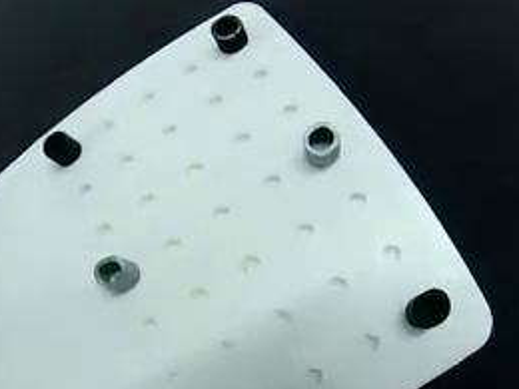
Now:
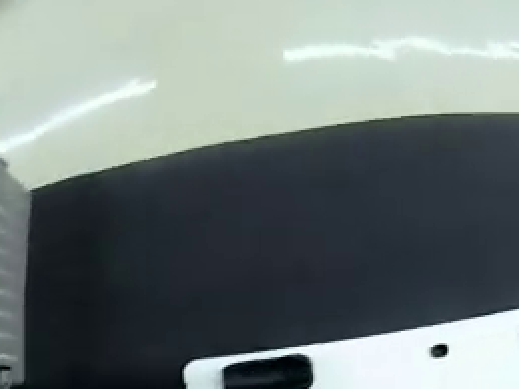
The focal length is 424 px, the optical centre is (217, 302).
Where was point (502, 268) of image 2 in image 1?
[167, 2]
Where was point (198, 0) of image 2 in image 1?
hidden
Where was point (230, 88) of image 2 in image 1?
hidden
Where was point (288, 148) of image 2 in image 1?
out of view
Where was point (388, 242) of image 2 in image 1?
[4, 74]
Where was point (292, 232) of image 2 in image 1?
out of view
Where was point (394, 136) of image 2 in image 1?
out of view
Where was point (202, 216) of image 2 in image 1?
out of view
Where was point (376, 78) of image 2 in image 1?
hidden
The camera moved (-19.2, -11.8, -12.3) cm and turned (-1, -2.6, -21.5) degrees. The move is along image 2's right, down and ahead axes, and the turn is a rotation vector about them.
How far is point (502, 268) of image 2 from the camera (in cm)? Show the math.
Same point in image 1: (167, 2)
Lens distortion: too large to triangulate
Estimated depth: about 28.6 cm
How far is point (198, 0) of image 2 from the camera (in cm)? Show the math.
Same point in image 1: hidden, so can't triangulate
Estimated depth: about 140.5 cm
